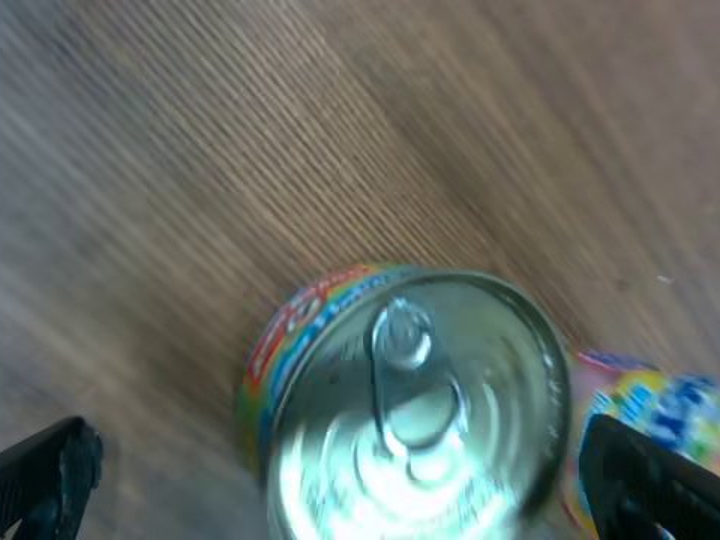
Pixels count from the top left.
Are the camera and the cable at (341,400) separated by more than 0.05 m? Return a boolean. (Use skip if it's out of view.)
skip
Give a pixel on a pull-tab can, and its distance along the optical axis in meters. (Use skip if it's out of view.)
(407,405), 0.103 m
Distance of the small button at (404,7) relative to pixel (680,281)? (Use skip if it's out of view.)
skip
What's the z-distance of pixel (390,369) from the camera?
0.100 m.
